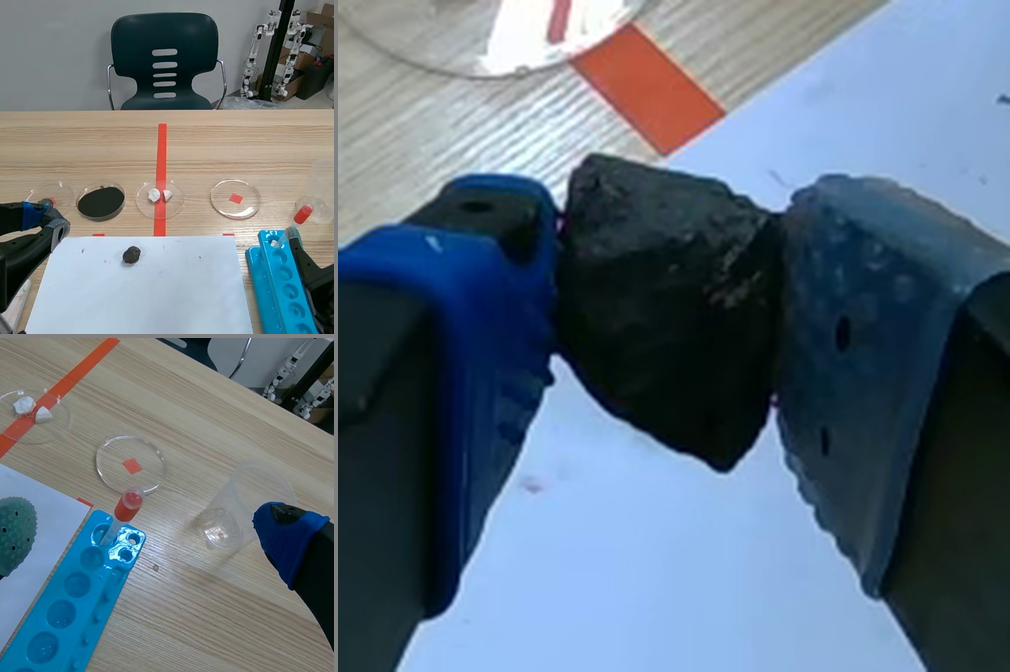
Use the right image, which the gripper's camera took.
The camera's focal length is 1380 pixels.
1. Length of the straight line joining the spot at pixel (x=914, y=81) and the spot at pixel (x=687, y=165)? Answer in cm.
6.0 cm
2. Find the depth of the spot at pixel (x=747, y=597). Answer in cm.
27.6 cm
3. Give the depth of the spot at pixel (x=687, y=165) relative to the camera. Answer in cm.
31.9 cm
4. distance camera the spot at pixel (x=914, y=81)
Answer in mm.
333 mm
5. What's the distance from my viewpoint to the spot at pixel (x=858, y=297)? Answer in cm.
13.2 cm
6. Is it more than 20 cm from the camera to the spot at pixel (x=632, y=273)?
No
